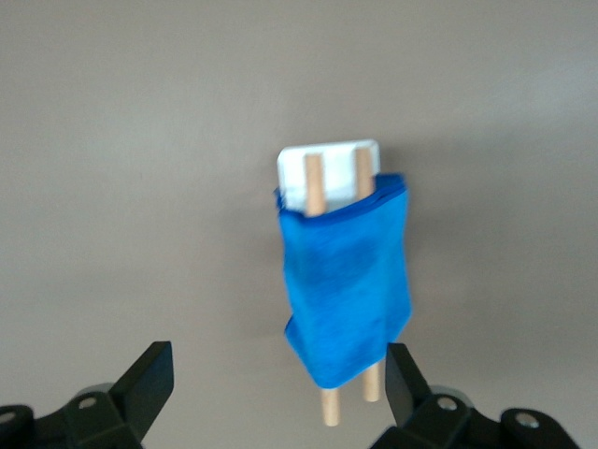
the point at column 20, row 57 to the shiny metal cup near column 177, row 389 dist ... Not in frame
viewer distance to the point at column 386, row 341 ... 329 millimetres
